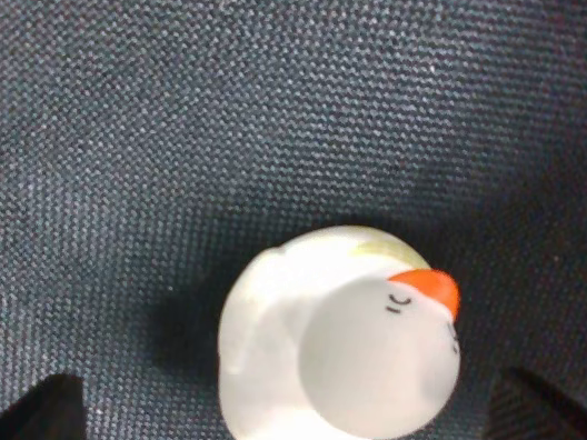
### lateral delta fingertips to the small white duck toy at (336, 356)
0.9 centimetres to the right or so.

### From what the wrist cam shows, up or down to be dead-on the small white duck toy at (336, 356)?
Go up.

